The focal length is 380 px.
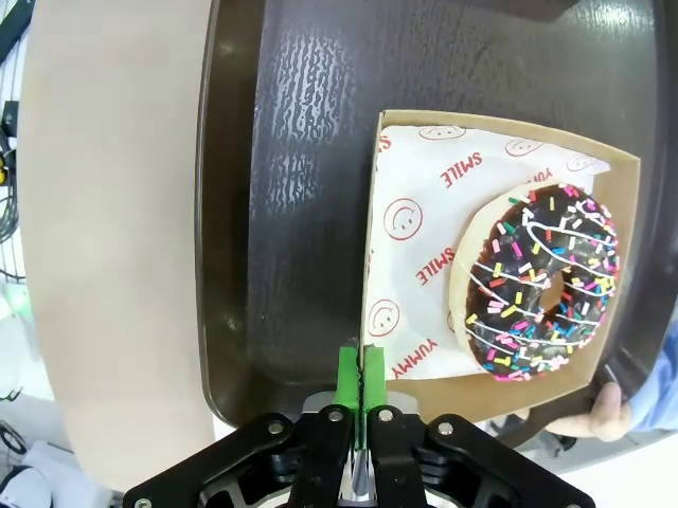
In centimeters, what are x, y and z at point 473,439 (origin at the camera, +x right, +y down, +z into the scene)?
(3.4, 4.5, 8.7)

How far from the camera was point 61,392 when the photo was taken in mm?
421

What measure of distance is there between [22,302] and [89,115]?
412 millimetres

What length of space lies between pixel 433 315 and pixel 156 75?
34.5 cm

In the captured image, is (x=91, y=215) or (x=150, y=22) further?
(x=91, y=215)

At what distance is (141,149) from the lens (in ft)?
1.132

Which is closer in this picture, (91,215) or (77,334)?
(91,215)

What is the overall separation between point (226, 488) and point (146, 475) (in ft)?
1.795

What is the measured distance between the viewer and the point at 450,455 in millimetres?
85

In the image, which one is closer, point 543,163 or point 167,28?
point 543,163

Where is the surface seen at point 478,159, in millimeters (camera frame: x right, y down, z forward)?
(64, -48, 165)

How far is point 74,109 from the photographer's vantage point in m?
0.321

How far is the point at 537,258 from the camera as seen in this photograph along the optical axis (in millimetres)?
156

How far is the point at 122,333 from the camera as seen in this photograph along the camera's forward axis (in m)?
0.403

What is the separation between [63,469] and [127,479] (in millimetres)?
1617

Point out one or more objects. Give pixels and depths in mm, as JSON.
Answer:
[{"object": "chocolate sprinkled donut", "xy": [536, 280], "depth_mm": 161}]

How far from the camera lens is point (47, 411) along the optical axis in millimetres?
1442

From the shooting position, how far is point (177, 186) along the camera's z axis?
361 millimetres
